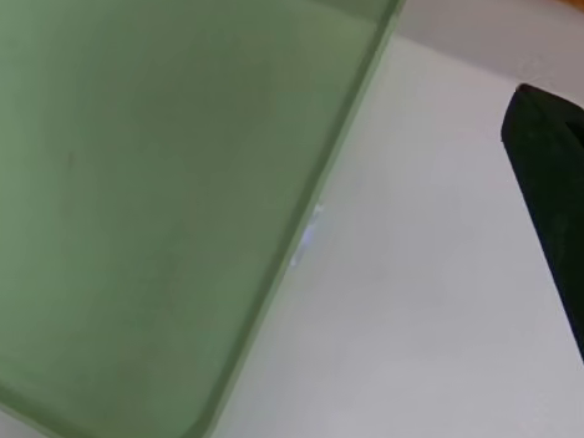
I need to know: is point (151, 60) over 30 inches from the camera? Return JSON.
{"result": false}
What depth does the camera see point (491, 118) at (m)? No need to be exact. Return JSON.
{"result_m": 0.37}
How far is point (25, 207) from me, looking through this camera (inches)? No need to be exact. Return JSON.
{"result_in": 14}
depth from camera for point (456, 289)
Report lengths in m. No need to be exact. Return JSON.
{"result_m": 0.36}
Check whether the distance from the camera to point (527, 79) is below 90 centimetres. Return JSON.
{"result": true}
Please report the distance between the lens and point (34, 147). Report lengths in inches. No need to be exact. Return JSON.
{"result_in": 14}
